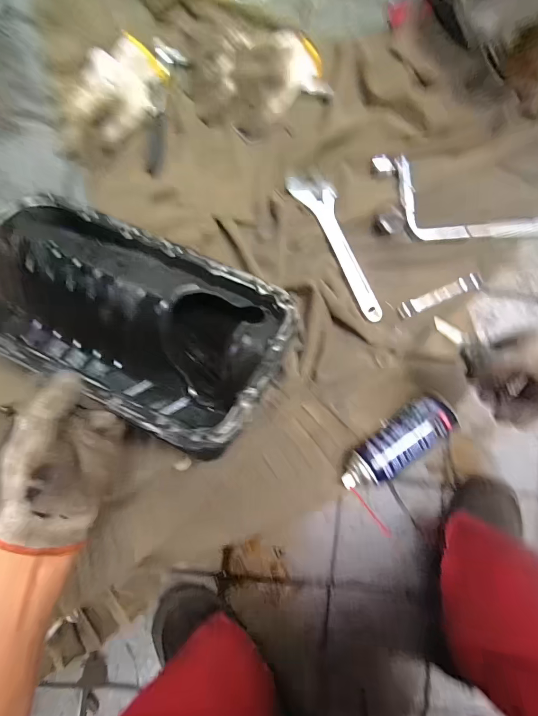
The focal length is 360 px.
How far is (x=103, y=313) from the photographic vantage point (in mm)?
426

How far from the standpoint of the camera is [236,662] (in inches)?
15.22

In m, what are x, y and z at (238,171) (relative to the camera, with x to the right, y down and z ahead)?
(-0.045, -0.279, 0.541)

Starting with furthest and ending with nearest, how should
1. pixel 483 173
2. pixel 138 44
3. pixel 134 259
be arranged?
pixel 483 173 → pixel 138 44 → pixel 134 259

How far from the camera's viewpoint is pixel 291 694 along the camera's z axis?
1.626 feet

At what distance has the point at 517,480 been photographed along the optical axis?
0.57 meters

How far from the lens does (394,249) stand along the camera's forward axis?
0.57 m

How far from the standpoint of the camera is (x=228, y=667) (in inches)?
14.77

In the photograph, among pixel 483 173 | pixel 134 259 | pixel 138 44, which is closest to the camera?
pixel 134 259

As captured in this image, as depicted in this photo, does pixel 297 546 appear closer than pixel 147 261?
No

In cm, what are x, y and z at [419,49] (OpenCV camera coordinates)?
(23.0, -47.3, 55.5)

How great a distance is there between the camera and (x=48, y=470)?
292 millimetres

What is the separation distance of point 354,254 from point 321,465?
0.32 m

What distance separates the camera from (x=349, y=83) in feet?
1.78

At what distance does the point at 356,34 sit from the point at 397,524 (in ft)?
2.45

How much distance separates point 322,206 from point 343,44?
0.25 metres

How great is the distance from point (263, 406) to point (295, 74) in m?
0.49

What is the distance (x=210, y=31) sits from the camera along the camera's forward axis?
516mm

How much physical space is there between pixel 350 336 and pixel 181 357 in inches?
9.76

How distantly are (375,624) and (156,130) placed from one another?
0.79 metres

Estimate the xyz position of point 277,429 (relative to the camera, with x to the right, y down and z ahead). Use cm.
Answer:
(1.3, 10.3, 51.8)

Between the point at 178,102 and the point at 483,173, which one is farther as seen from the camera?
the point at 483,173
